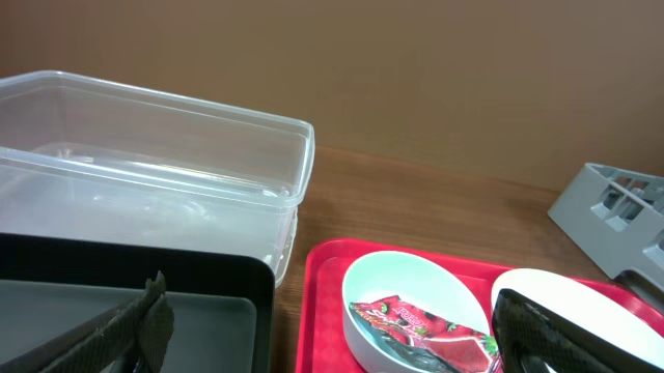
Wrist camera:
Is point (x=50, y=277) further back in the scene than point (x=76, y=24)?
No
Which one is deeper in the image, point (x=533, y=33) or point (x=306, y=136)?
Point (x=533, y=33)
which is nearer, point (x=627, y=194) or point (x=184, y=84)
Point (x=627, y=194)
